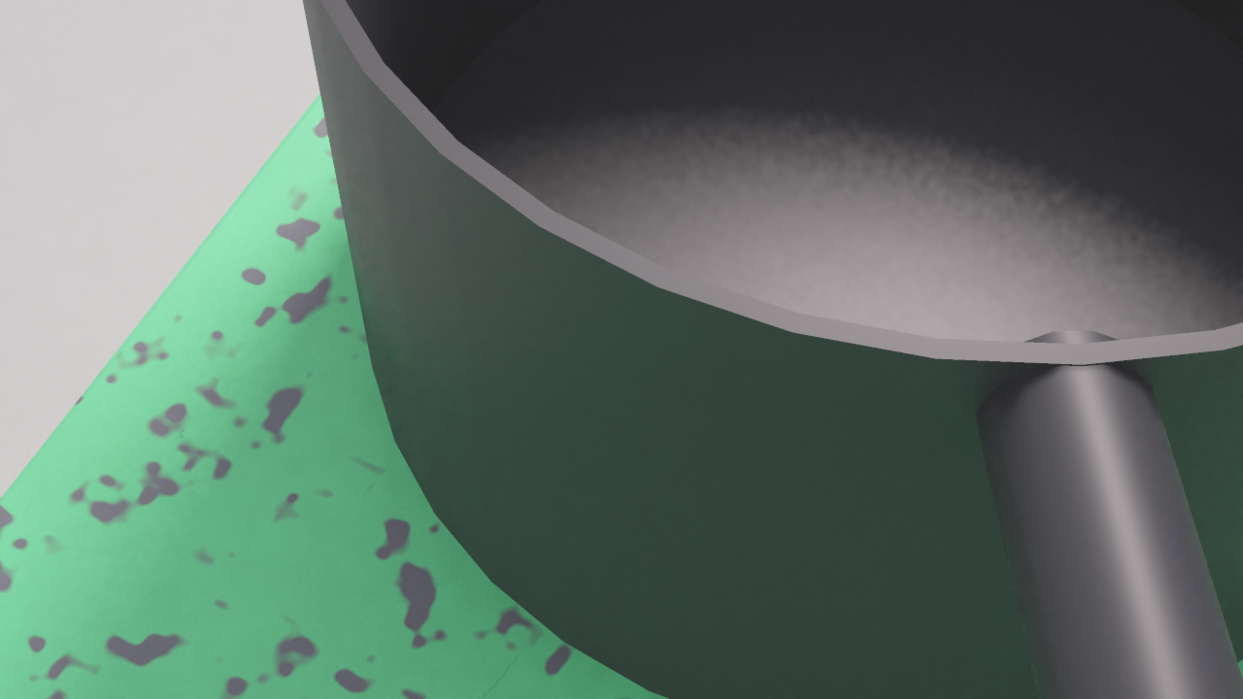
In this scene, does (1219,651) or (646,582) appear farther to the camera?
(646,582)

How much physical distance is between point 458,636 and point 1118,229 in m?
0.148

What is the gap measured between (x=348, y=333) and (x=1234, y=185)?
171mm

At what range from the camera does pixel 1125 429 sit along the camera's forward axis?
256 mm

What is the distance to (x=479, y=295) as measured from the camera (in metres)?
0.301

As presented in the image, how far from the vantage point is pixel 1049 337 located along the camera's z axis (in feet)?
0.876

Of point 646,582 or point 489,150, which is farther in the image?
point 489,150

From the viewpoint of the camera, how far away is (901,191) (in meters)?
0.421

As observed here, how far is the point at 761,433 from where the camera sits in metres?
0.286

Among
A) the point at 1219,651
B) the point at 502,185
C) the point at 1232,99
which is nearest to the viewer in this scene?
the point at 1219,651

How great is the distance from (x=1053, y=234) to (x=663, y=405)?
149mm

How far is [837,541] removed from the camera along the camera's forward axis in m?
0.304

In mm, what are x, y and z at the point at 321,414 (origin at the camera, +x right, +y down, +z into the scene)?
(-54, 12, 395)

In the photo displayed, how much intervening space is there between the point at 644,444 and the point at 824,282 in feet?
0.380

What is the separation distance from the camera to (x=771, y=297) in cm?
40.6

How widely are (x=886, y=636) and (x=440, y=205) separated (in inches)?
3.70

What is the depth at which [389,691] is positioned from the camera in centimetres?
36.4

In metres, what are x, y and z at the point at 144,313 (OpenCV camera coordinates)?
(-0.253, -0.019, 1.166)

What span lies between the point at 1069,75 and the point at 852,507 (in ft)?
0.566

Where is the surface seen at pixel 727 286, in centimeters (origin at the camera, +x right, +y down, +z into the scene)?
(2.0, -1.2, 40.7)

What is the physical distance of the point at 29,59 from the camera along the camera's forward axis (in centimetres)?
126.9

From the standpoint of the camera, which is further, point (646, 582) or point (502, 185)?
point (646, 582)

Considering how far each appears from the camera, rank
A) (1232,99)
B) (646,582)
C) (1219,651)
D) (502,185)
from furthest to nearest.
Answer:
(1232,99), (646,582), (502,185), (1219,651)
